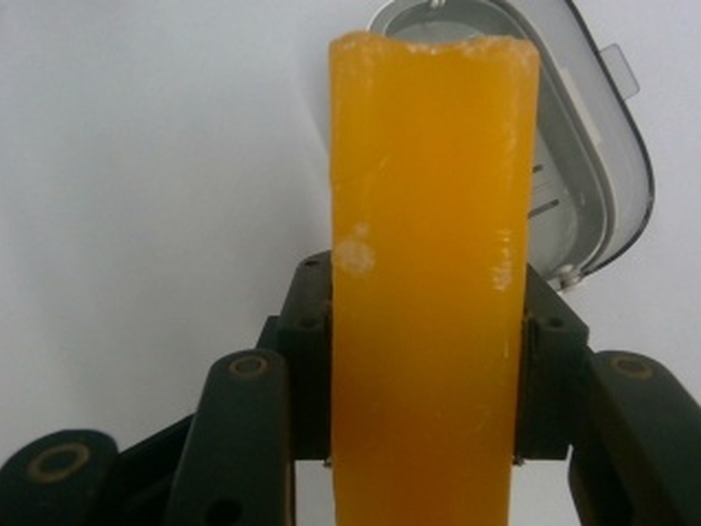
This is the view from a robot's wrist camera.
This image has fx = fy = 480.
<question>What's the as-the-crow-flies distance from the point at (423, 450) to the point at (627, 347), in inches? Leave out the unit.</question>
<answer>7.4</answer>
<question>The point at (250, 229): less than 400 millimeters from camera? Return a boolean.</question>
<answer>true</answer>
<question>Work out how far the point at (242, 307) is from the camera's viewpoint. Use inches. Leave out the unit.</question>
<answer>8.3</answer>
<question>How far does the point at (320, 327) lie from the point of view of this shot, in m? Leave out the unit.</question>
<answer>0.079</answer>
